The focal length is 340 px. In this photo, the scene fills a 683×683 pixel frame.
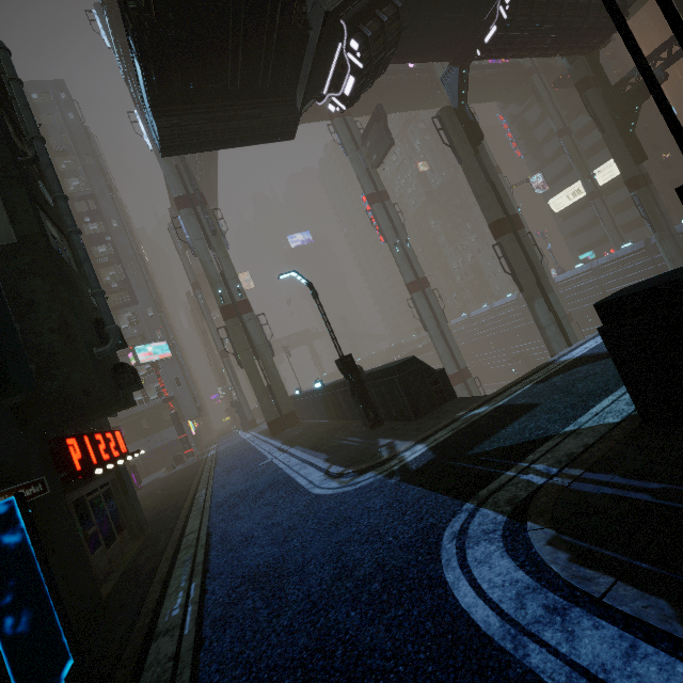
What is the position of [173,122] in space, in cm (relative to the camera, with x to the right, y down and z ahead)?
(-628, -820, 1277)

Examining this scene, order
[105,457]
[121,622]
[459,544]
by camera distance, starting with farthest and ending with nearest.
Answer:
[105,457] > [121,622] > [459,544]

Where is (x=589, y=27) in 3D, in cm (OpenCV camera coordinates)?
(1568, -1986, 2158)

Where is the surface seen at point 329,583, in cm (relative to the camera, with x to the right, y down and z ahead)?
(-17, 337, 476)

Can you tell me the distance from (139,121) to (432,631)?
34.1m

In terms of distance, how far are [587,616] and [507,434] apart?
4.50m

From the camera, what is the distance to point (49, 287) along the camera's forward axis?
24.4ft

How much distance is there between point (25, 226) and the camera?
7523 millimetres

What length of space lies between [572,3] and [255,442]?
33959mm

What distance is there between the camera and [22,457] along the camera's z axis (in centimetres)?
649

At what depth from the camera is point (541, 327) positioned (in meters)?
20.9

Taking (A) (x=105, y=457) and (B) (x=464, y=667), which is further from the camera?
(A) (x=105, y=457)

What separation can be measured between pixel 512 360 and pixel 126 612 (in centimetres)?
5828

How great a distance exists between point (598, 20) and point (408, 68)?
851 inches

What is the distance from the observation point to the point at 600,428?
5770mm

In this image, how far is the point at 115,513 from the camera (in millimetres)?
10773

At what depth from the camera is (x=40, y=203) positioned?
846 centimetres

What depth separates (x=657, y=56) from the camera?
24.6 meters

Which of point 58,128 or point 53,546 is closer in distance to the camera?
point 53,546

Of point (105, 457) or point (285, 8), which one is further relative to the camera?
point (285, 8)

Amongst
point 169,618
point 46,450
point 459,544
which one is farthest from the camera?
point 46,450

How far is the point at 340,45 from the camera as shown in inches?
546

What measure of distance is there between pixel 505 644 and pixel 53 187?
37.3 ft
